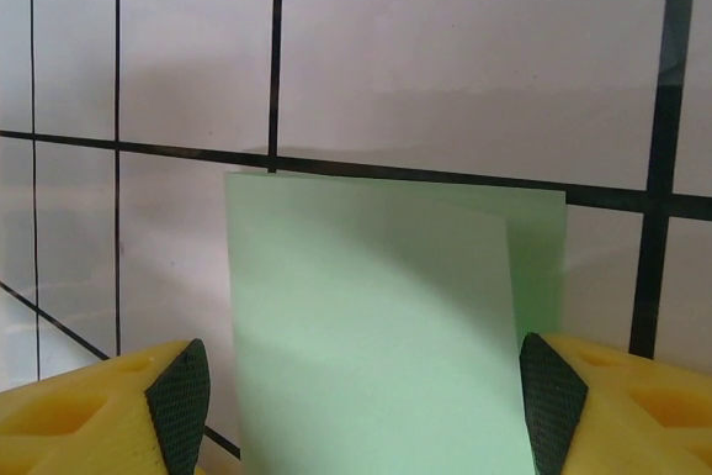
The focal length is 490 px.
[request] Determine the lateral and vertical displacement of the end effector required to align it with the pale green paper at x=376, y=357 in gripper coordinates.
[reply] Right 0.4 cm, down 2.3 cm.
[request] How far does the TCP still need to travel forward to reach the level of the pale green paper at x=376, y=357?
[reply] Approximately 2.4 cm.
